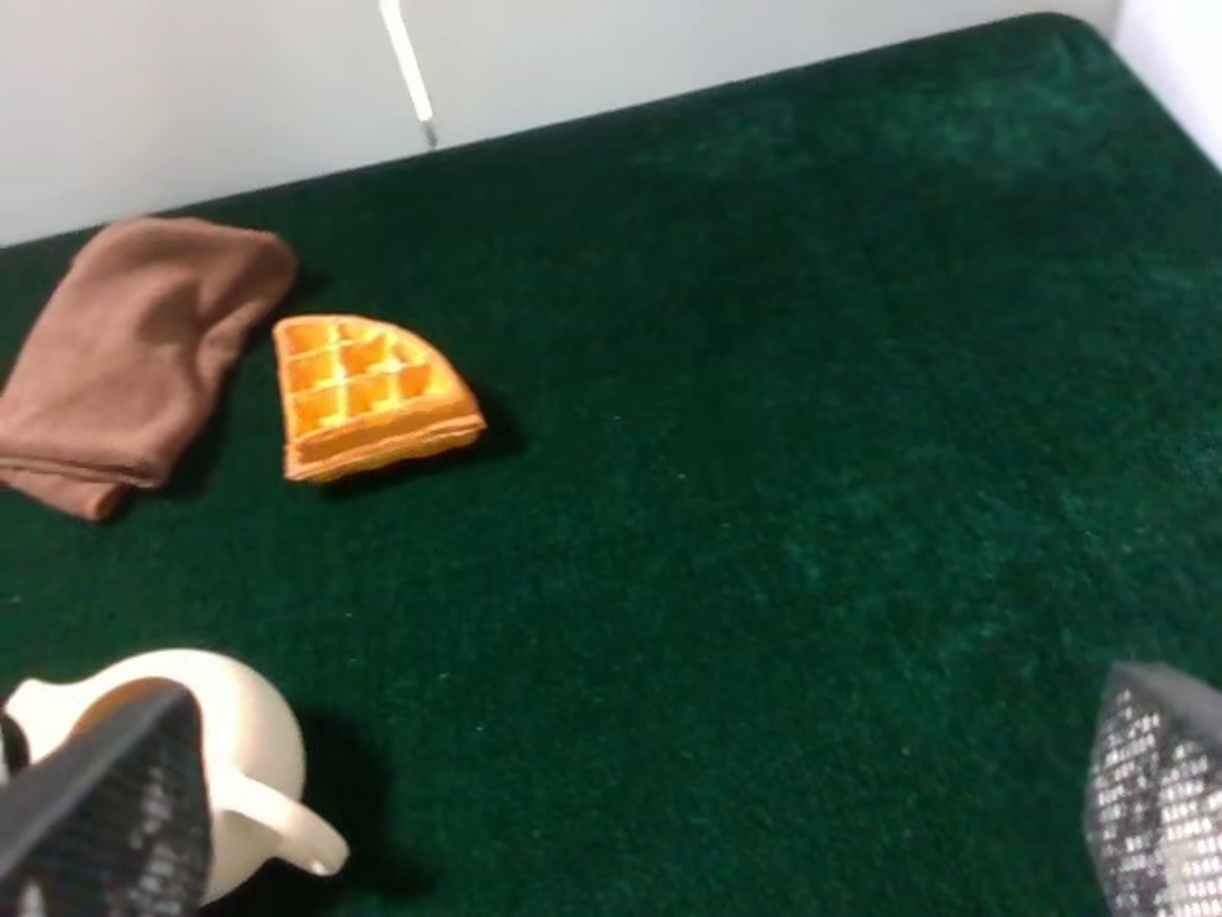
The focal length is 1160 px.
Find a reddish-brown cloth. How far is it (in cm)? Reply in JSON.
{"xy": [138, 335], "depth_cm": 53.7}
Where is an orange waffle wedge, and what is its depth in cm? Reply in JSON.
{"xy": [371, 396], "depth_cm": 50.0}
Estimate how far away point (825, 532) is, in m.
0.462
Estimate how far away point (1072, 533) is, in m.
0.448
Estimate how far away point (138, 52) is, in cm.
59.2
